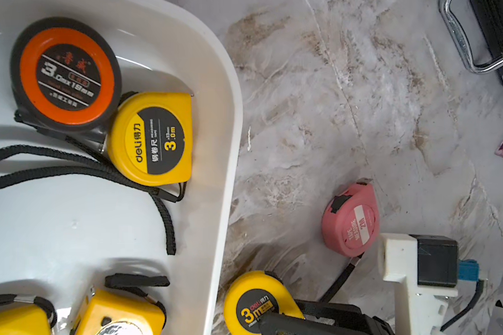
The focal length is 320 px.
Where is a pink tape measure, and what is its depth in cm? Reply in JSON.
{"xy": [351, 213], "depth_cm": 30.1}
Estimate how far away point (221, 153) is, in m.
0.19
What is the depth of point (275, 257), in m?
0.30
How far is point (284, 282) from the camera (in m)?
0.31
